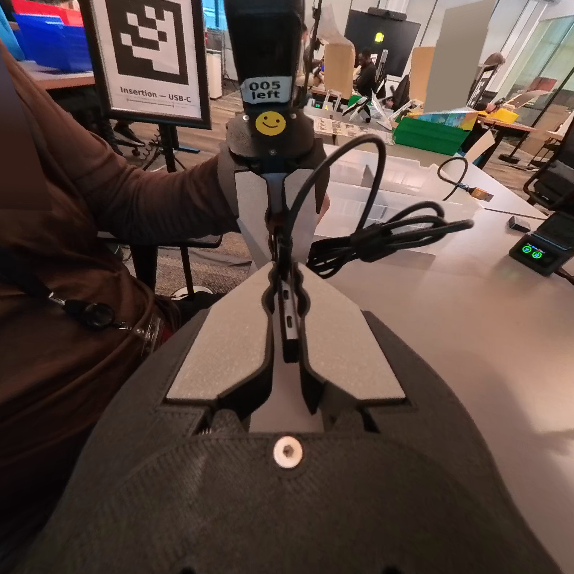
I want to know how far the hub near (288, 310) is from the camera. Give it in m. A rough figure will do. 0.13 m.
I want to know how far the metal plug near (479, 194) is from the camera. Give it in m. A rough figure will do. 0.41 m.
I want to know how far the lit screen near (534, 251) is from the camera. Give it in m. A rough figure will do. 0.45 m.
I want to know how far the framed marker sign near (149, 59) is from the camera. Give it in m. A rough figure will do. 0.56 m.
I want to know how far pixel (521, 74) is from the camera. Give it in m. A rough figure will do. 4.80 m.
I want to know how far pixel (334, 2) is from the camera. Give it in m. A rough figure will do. 4.99 m.
